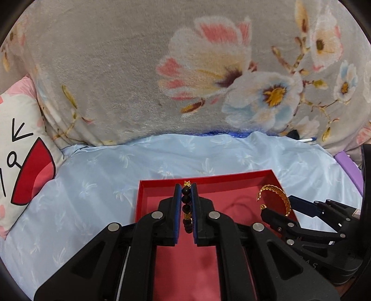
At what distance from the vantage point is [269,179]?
0.241 m

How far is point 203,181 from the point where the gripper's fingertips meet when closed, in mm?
105

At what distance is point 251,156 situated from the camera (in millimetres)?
287

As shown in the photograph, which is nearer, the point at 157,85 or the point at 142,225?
the point at 142,225

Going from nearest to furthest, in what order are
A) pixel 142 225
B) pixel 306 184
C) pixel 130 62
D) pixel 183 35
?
1. pixel 142 225
2. pixel 183 35
3. pixel 130 62
4. pixel 306 184

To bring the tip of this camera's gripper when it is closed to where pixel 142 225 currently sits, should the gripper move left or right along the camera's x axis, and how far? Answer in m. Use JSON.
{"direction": "left", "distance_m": 0.022}

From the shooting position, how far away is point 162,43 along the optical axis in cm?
18.8

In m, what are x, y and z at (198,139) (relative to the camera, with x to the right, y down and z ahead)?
(0.031, -0.026, 0.342)

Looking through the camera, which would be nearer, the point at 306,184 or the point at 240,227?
the point at 240,227

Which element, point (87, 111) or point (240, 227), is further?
point (87, 111)

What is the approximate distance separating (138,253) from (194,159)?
0.250m

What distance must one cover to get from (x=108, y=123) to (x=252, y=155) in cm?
34.4

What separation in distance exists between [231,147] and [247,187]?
9.9 centimetres

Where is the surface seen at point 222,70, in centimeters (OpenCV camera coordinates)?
(6.8, -15.0, 23.2)

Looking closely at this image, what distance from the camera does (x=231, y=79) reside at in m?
0.247

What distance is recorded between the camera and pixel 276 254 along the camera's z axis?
4.3 cm

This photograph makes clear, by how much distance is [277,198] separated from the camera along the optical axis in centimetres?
21.1

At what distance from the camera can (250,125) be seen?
343 millimetres

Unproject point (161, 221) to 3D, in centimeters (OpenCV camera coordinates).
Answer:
(-1.4, 4.0, 7.1)

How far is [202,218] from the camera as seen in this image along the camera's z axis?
7.5 centimetres

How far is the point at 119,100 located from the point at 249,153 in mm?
306

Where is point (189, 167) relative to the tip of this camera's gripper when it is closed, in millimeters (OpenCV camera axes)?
(7, -2, 148)

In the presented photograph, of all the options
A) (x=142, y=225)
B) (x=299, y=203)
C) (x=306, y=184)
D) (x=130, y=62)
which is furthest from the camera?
(x=306, y=184)

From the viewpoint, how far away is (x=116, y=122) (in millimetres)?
306

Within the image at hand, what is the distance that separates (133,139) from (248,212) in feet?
1.030

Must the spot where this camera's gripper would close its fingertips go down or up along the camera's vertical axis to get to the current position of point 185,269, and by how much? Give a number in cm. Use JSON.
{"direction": "down", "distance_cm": 13.6}

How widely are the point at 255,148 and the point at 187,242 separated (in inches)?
9.85
